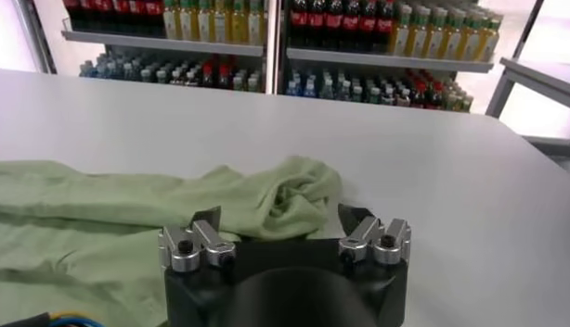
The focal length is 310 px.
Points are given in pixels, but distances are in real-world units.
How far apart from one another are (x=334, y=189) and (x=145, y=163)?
230mm

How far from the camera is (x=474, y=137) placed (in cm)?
50.9

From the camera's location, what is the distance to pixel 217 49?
1.317 metres

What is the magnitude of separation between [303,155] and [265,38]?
36.26 inches

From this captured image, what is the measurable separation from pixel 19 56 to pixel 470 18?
8.843ft

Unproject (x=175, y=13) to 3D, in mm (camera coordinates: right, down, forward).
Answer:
(-457, -629, 1292)

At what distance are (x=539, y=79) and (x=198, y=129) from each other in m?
1.088

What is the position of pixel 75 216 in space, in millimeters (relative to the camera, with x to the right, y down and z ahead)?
(-195, 49, 285)

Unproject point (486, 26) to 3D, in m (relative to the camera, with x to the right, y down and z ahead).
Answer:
(0.819, -0.557, 1.238)

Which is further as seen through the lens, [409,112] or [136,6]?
[136,6]

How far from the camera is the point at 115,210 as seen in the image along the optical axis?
28.4 centimetres

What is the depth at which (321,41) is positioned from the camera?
4.335 feet

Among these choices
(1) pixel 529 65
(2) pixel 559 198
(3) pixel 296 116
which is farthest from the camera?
(1) pixel 529 65

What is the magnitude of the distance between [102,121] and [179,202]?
0.260 meters

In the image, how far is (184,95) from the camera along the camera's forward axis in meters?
0.572

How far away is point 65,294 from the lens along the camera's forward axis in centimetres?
22.4

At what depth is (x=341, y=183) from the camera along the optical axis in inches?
13.92

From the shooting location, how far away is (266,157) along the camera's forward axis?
41.0 cm

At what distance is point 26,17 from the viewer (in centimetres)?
197.0

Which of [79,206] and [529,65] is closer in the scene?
[79,206]

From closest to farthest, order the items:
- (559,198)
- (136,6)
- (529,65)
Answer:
(559,198), (529,65), (136,6)

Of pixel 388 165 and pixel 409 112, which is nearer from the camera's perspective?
pixel 388 165

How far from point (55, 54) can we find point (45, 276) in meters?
2.509
